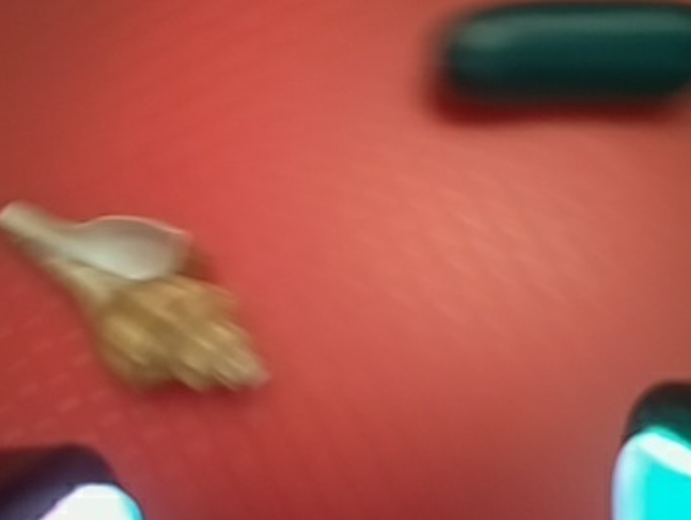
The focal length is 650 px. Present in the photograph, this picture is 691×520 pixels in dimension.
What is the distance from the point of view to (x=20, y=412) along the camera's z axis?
16.1 cm

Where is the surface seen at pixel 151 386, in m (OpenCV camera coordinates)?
(-0.047, 0.031, 0.160)

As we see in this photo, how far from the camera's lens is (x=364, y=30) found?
0.566 ft

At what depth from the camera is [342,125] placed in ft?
0.55

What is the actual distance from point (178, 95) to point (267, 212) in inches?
1.56

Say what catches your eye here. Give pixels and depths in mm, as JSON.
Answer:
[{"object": "red tray floor", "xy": [378, 30], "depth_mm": 172}, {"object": "shell", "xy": [141, 295], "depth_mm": 157}]

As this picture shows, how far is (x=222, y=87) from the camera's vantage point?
172 millimetres

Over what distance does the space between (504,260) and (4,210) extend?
0.13 metres

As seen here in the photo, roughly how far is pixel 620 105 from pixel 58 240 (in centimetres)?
14.8

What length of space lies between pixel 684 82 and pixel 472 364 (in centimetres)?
9.0

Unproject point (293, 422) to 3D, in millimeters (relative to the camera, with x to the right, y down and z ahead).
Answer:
(-13, 39, 158)

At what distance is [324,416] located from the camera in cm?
15.8

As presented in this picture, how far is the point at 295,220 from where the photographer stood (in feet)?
0.54

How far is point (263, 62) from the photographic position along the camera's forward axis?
0.17 m

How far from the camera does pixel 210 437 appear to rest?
15.8 centimetres
